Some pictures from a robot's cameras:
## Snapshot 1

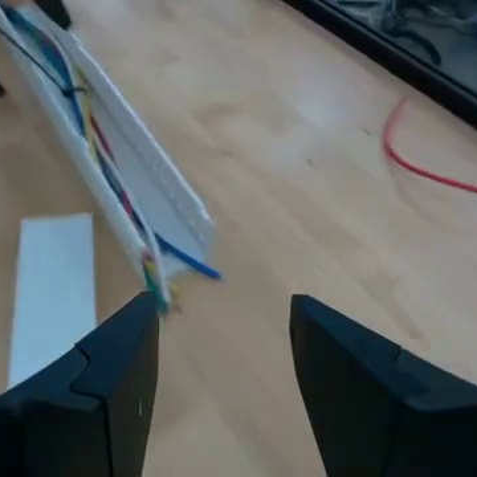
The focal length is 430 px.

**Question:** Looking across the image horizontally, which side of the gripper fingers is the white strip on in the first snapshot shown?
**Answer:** left

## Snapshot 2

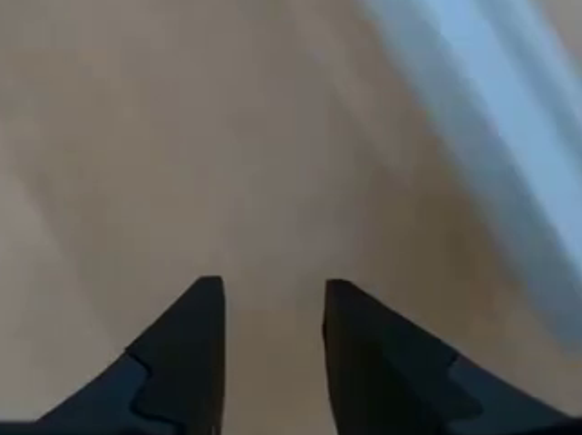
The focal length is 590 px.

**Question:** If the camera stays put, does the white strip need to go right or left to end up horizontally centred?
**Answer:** left

